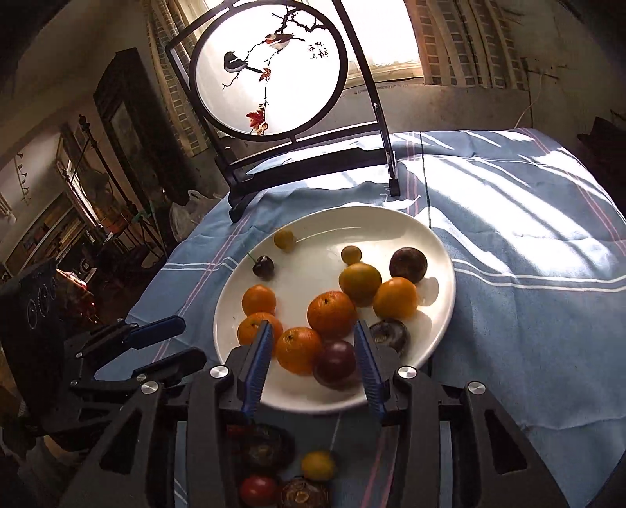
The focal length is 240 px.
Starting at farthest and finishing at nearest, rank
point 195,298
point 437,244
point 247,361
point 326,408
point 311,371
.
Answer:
point 195,298
point 437,244
point 311,371
point 326,408
point 247,361

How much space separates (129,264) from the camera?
8.031 feet

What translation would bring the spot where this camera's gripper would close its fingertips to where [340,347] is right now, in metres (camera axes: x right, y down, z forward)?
(0.018, 0.024, 0.041)

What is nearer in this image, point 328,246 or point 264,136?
point 328,246

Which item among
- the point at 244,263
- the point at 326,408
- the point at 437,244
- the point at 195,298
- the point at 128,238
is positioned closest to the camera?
the point at 326,408

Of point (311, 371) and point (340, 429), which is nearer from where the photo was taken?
point (340, 429)

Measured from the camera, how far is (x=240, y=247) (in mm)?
381

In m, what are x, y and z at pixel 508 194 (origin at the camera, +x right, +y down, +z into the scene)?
(0.299, -0.111, 0.271)

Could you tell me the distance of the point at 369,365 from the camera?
0.284 feet

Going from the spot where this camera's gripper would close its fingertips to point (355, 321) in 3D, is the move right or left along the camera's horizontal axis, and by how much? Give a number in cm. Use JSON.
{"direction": "right", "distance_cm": 3.5}

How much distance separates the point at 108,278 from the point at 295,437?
12.455 ft

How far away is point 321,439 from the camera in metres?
0.160

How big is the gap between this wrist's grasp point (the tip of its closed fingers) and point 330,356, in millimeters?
51

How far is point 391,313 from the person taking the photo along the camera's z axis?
192mm

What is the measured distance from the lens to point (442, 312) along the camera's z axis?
0.168 metres

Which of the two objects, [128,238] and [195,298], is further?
[128,238]

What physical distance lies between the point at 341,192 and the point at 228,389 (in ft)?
1.356

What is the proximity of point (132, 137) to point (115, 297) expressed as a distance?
2215 mm

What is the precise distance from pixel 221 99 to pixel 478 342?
540mm

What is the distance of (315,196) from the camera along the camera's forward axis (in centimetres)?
45.0

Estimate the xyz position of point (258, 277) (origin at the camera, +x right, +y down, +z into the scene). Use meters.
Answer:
(-0.074, 0.015, 0.311)

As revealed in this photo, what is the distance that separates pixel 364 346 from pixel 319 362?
0.086 meters

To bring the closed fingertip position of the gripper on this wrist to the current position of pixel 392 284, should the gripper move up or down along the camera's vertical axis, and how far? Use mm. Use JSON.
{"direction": "up", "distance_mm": 21}

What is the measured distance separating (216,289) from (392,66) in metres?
1.062

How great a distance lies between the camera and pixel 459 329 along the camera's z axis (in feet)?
0.578

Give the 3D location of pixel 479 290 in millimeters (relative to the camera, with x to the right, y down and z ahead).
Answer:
(157, 23, 190)

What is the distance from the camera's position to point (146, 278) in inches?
82.87
